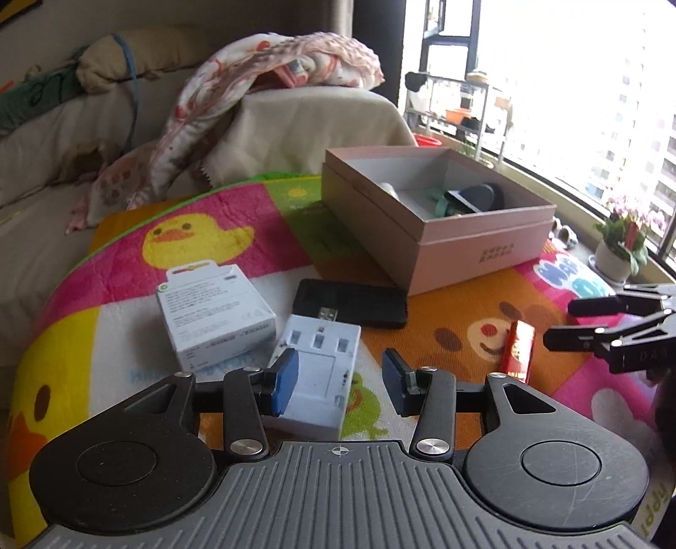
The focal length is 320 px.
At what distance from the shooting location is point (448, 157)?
420mm

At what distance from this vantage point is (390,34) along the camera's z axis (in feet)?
2.804

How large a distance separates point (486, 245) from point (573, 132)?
2368mm

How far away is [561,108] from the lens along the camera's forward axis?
5.436 feet

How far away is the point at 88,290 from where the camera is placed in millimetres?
224

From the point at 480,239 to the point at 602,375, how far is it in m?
0.161

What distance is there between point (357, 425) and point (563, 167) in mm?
2470

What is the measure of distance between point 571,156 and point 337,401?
2.520 metres

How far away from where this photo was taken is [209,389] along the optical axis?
0.087 meters

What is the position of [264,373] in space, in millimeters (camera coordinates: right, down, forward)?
(-25, 32, 101)

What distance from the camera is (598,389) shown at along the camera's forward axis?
0.565 feet

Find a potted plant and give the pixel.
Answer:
(612, 257)

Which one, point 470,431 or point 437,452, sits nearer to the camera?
point 437,452

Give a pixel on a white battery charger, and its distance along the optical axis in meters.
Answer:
(321,371), 0.158 meters

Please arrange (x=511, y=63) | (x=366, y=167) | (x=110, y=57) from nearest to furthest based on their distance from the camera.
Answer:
(x=366, y=167), (x=110, y=57), (x=511, y=63)

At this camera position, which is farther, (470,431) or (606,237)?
(606,237)

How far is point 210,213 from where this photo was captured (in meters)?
0.351

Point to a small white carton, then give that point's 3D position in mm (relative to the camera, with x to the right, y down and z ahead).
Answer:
[216,317], at (-76, 24, 186)

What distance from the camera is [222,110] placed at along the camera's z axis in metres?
0.406

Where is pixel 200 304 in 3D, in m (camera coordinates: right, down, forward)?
(-0.090, 0.017, 0.193)

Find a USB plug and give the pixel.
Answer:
[327, 314]
